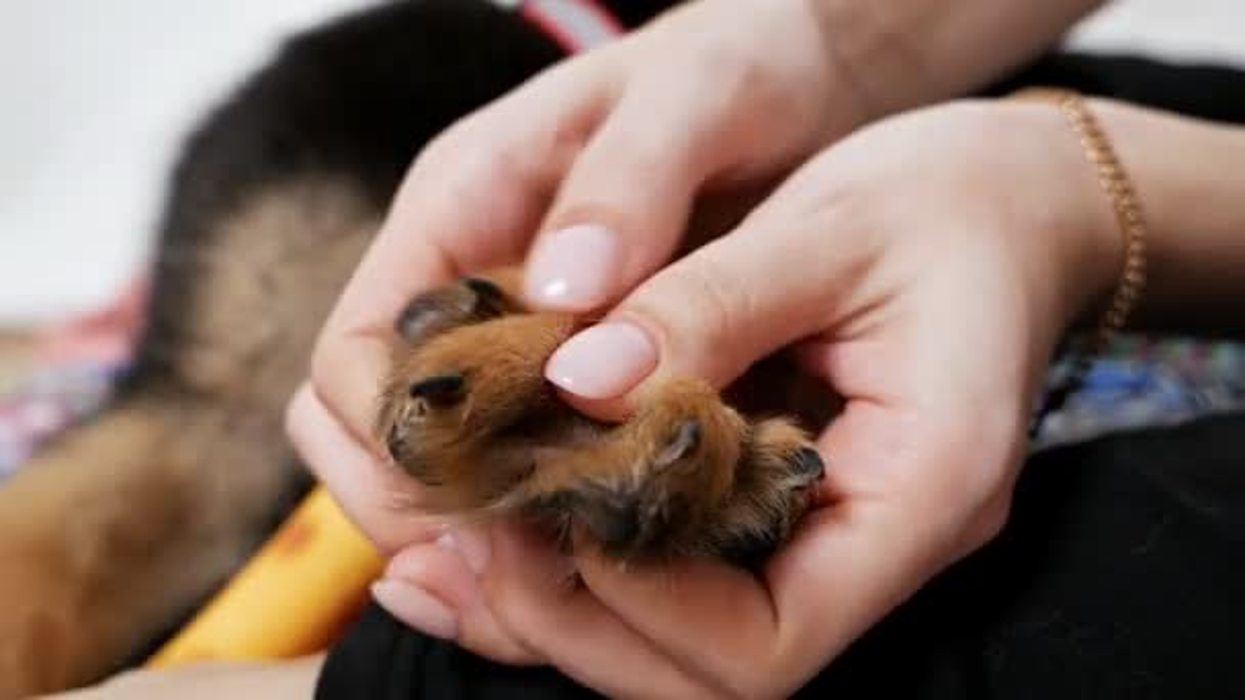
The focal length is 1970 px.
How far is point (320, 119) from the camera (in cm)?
41.1
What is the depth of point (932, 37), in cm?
35.1
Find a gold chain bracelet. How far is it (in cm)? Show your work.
Position in the image: (1129, 232)
Edges: (1076, 93), (1084, 379)
Span in pixels = sqrt((1084 - 1076)**2 + (379 - 93)**2) = 286 px
True span ~ 4.5 cm
Distance from the camera = focal length * true span / span in pixels = 1970 * 4.5 / 286 = 31.0 cm
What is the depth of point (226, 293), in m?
0.409
